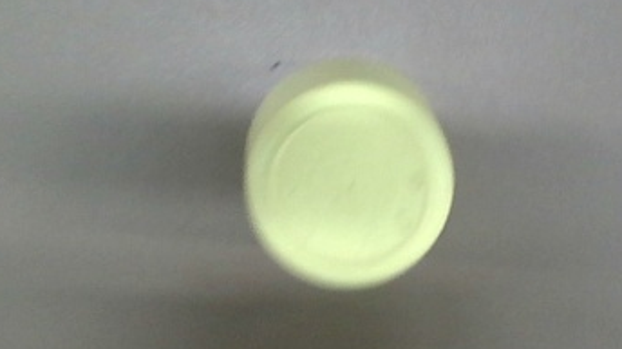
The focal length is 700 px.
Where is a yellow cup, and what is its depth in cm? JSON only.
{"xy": [348, 154], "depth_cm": 18.5}
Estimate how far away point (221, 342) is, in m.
0.273
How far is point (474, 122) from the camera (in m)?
0.270
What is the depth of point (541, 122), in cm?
27.1
